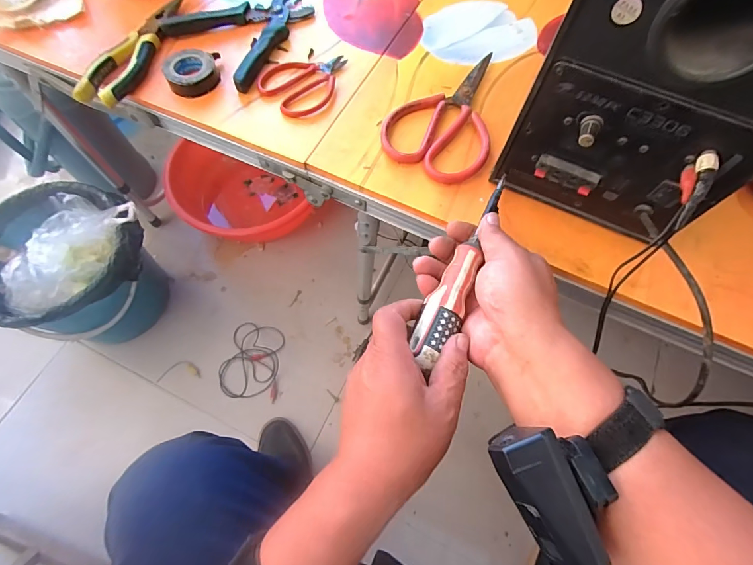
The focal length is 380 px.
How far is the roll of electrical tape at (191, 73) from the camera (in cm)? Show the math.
Endpoints: (162, 73), (220, 73)
True size ~ 6.2 cm
Size in pixels = 220 - 162 = 58 px
Depth = focal length * true size / size in pixels = 380 * 6.2 / 58 = 40.6 cm
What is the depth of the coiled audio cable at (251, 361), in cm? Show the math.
Endpoints: (254, 322), (243, 398)
True size ~ 16.7 cm
Size in pixels = sqrt((254 - 243)**2 + (398 - 322)**2) = 77 px
Depth = focal length * true size / size in pixels = 380 * 16.7 / 77 = 82.4 cm
